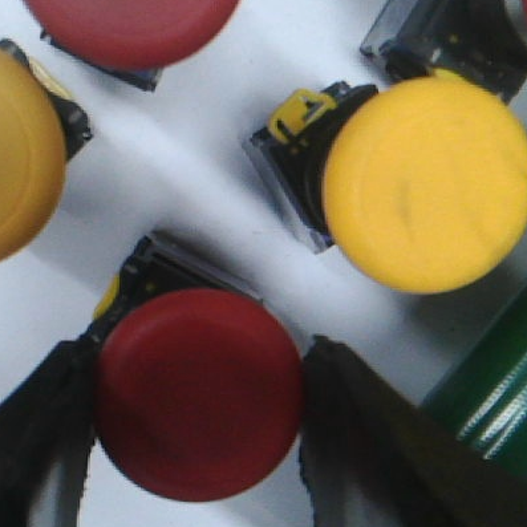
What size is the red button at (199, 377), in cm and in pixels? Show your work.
True size ~ 3.9 cm
Edges: (194, 502), (203, 288)
Size in the image = sqrt((203 - 194)**2 + (502 - 288)**2) = 214 px
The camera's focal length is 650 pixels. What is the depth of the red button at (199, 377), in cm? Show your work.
Distance = focal length * true size / size in the image = 650 * 3.9 / 214 = 11.8 cm
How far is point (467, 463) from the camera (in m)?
0.080
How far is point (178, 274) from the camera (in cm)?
16.4
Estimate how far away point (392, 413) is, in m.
0.094
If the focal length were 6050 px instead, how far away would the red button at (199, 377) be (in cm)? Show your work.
Distance = focal length * true size / size in the image = 6050 * 3.9 / 214 = 110.3 cm
